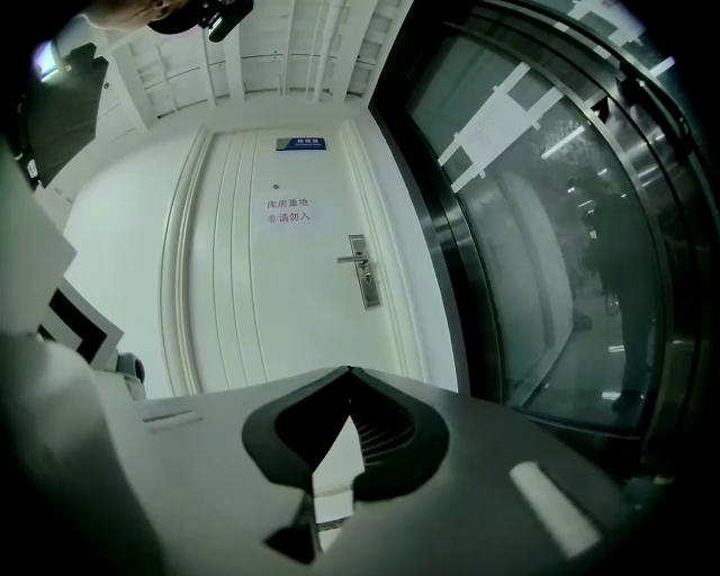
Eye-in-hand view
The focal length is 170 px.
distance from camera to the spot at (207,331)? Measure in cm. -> 53.2 cm.
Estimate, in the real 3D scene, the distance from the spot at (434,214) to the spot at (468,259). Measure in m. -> Looks like 0.290 m.
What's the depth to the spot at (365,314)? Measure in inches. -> 27.8 in or so.
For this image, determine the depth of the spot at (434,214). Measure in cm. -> About 81.3 cm.
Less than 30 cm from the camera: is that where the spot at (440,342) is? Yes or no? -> no
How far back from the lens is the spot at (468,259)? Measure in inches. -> 29.3 in or so.
